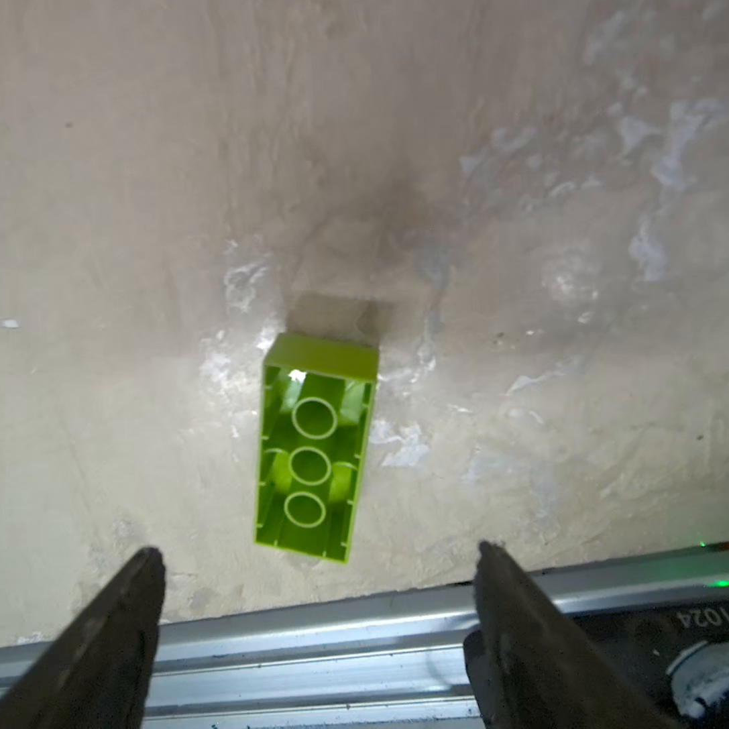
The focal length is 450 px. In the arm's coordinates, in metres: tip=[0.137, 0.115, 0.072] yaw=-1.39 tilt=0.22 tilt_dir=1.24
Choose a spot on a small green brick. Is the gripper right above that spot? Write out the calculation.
Small green brick: at (320, 375)
Going straight down, the gripper lands at: (343, 448)
Gap right in the picture ≈ -0.006 m
Gap up in the picture ≈ 0.023 m
Picture right, in the arm's axes = (cos(yaw), sin(yaw)) = (cos(-1.39), sin(-1.39)) = (0.180, -0.984)
Picture up, in the arm's axes = (-sin(yaw), cos(yaw)) = (0.984, 0.180)
Move = gap right · picture right + gap up · picture up = -0.006 · (0.180, -0.984) + 0.023 · (0.984, 0.180) = (0.022, 0.010) m
Goal = tip + move = (0.137, 0.115) + (0.022, 0.010) = (0.159, 0.125) m
Distance to move = √(0.022² + 0.010²) = 0.024 m
Lined up (within 0.02 m)? 0.024 ≥ 0.02, so no
